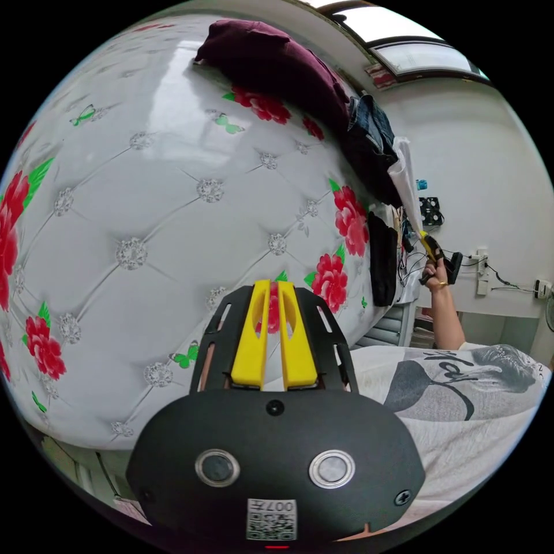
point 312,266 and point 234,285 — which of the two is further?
point 312,266

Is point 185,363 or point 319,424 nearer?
point 319,424

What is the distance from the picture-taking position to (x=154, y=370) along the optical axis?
14.0cm

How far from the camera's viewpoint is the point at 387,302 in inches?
21.88

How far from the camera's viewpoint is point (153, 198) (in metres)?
0.137

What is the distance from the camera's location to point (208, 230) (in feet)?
0.599

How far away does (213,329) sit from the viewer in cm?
8.0

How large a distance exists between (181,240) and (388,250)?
0.676 meters

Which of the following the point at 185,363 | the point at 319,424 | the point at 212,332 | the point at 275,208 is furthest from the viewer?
the point at 275,208

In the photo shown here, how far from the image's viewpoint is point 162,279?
0.497 feet

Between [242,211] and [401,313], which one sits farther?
[401,313]

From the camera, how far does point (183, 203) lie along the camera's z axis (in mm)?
160

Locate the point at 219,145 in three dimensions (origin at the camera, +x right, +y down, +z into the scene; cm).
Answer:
(-8.8, -19.8, 17.7)

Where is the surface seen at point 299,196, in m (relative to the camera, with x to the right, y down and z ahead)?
(0.037, -0.159, 0.278)

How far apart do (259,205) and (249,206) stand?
1.9 centimetres

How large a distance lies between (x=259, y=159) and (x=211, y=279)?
8.06 inches

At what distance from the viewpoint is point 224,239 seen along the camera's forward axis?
0.643ft

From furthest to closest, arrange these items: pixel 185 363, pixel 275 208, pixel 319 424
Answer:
pixel 275 208
pixel 185 363
pixel 319 424

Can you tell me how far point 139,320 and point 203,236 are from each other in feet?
0.403

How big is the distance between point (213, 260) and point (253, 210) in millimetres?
94

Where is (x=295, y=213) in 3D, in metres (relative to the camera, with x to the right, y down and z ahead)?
(0.029, -0.122, 0.273)

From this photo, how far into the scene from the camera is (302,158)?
0.928 ft

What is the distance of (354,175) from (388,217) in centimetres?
38.2
